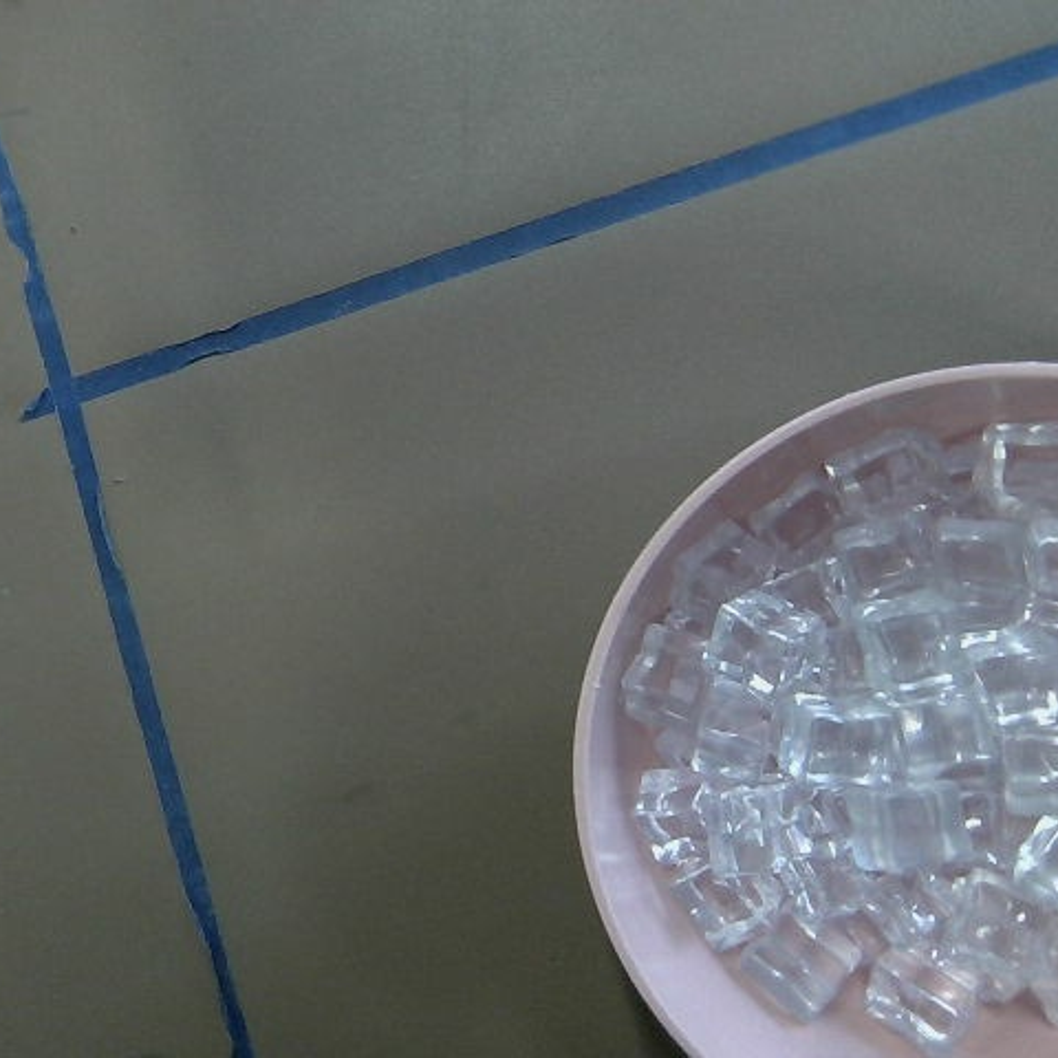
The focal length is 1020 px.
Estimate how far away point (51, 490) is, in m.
0.39
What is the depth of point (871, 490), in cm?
28.9
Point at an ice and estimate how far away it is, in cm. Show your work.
Position in the image: (801, 959)
Opposite edges: (768, 996), (836, 927)
Size in pixels = sqrt((836 - 768)^2 + (996 - 927)^2) = 97 px
Physical size ≈ 2.8 cm
Distance from the camera = focal length * physical size / size in pixels = 1020 * 2.8 / 97 = 29.4 cm
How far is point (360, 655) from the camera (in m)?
0.37
